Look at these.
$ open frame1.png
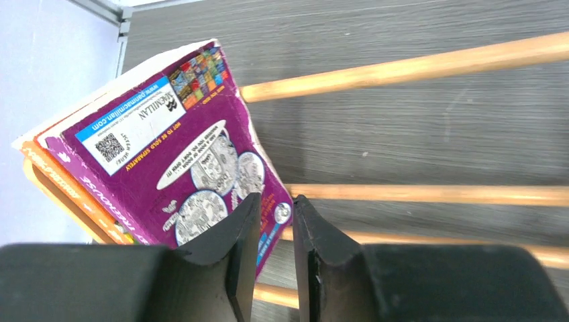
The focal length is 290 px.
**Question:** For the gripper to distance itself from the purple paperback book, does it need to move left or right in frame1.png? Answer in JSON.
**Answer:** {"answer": "right"}

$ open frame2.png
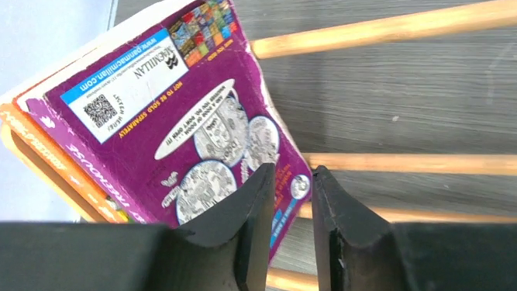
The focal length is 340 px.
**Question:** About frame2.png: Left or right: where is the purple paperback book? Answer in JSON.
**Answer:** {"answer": "left"}

